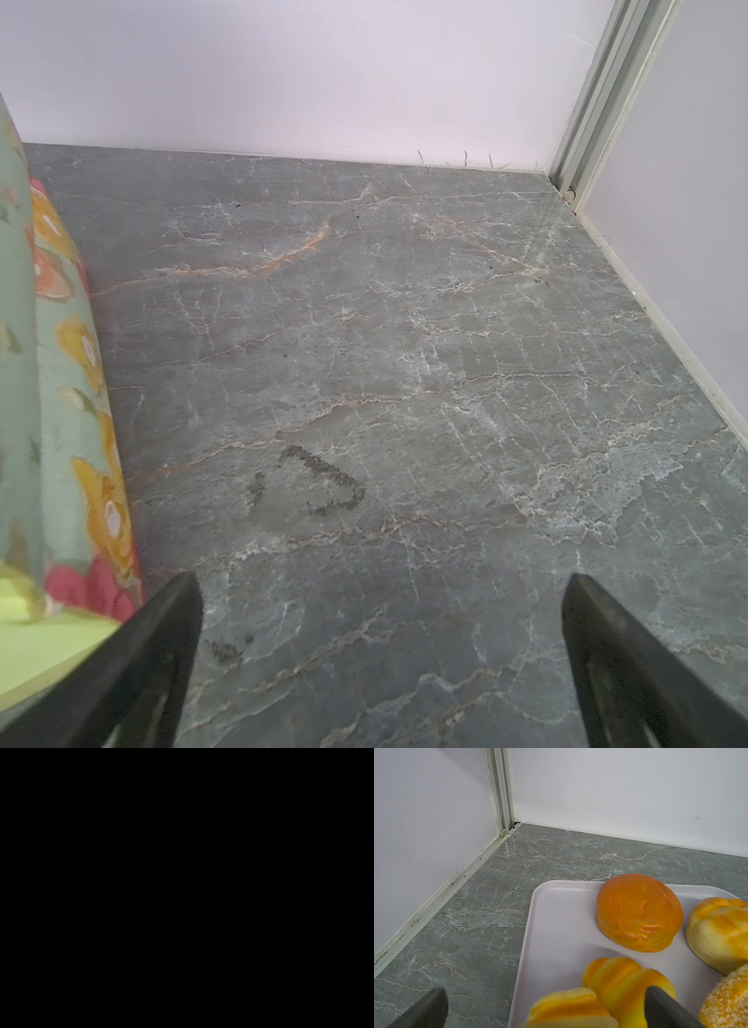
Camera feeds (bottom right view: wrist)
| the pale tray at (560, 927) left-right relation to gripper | right |
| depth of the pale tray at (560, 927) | 24 centimeters |
